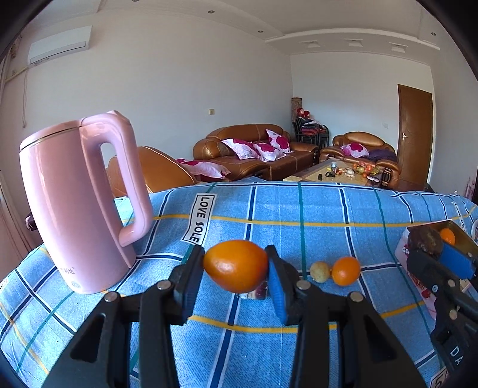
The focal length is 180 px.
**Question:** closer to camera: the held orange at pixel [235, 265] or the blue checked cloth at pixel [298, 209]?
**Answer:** the held orange

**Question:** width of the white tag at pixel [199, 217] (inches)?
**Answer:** 1.4 in

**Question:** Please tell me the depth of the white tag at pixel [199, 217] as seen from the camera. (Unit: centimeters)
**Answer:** 28.4 cm

